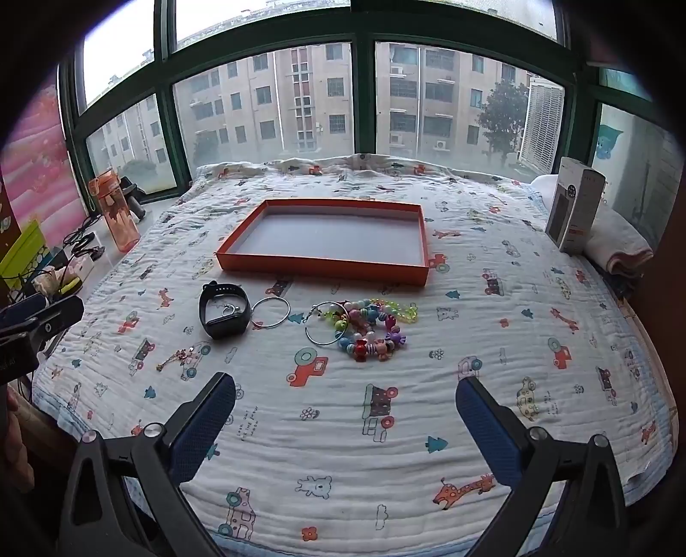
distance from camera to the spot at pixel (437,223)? approx. 45.1 cm
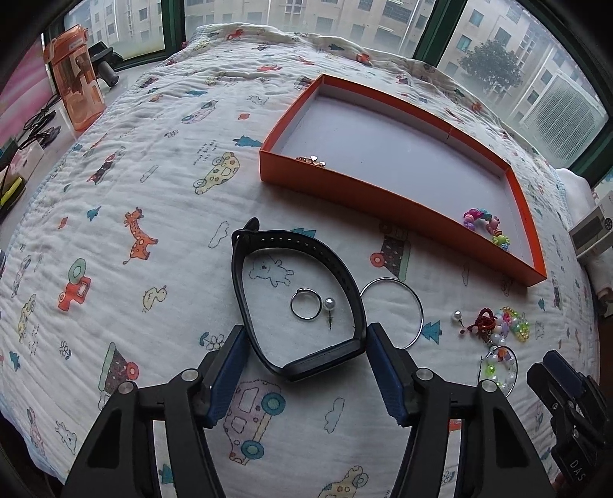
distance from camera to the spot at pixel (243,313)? approx. 12.3 cm
